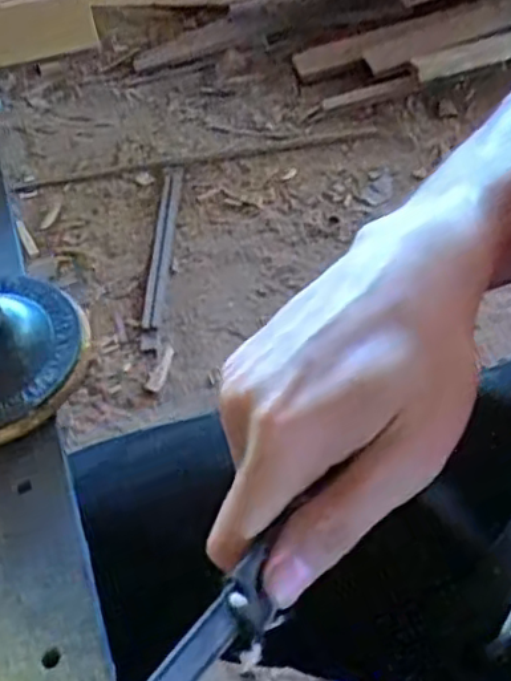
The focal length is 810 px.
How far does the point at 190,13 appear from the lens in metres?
1.793

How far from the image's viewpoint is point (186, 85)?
1.695 meters

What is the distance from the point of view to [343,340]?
272mm

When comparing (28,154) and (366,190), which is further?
(28,154)

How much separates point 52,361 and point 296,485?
0.142 meters

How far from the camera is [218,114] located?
1644 millimetres

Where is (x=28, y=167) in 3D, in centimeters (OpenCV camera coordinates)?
(-45.9, -34.9, 160.9)

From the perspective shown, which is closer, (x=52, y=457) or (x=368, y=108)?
(x=52, y=457)

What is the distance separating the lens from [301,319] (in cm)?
29.3

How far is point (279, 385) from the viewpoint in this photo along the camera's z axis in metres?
0.268

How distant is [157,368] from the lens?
1.282 metres

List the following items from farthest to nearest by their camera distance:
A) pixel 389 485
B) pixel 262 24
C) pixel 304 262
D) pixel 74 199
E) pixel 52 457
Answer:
pixel 262 24 > pixel 74 199 > pixel 304 262 > pixel 52 457 > pixel 389 485

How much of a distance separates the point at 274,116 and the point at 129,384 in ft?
2.212

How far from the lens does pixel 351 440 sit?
0.865 ft

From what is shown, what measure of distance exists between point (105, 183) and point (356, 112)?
0.517 m

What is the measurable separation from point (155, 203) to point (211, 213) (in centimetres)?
11.2

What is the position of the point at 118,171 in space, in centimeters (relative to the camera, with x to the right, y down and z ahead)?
(-26.9, -33.1, 157.0)

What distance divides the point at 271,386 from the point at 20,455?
130 millimetres

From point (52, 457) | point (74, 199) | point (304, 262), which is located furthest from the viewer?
point (74, 199)

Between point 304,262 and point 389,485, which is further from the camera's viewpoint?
point 304,262

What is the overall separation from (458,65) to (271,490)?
1.478 metres

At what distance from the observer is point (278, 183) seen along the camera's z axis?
1.503 meters

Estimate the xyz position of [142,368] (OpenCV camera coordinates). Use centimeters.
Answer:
(-17.8, 4.3, 128.3)
